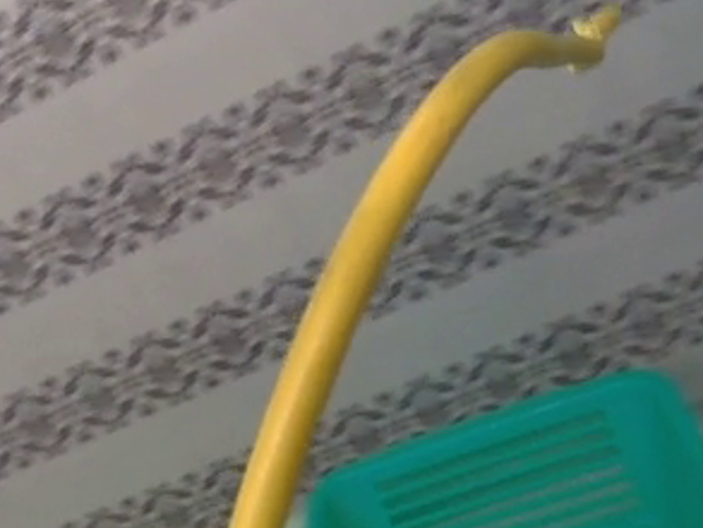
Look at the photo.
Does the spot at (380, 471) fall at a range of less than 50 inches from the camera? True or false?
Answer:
True.
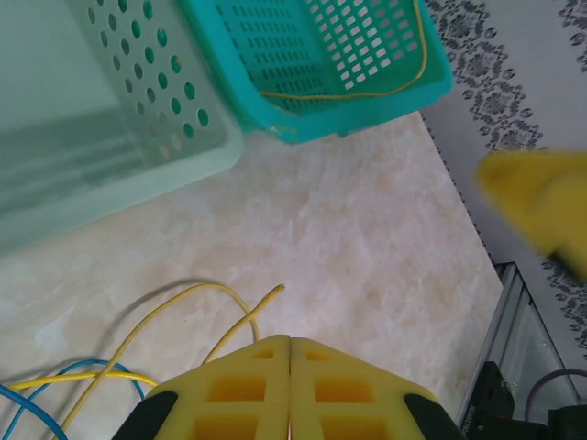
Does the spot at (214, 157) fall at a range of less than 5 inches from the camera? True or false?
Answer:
False.
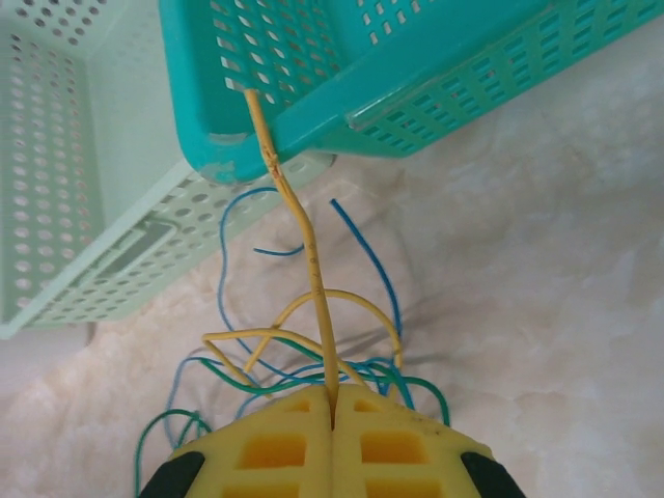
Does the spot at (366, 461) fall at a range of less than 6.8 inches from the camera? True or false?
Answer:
True.
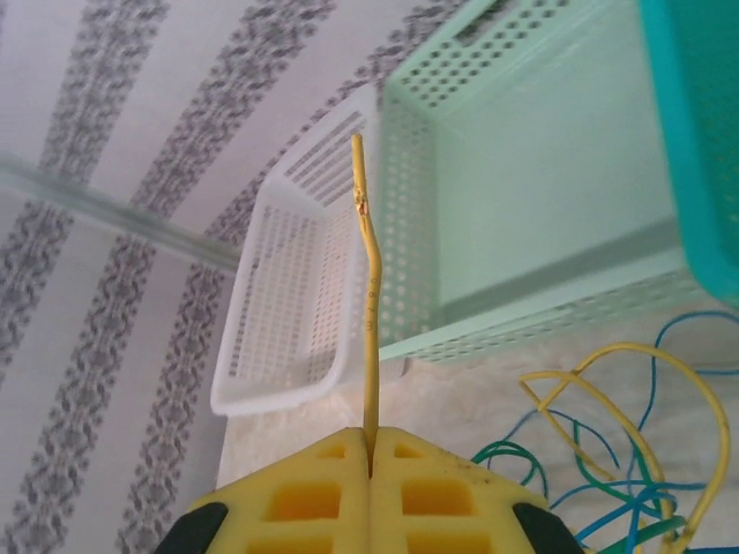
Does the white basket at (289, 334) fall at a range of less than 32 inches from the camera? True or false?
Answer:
True.
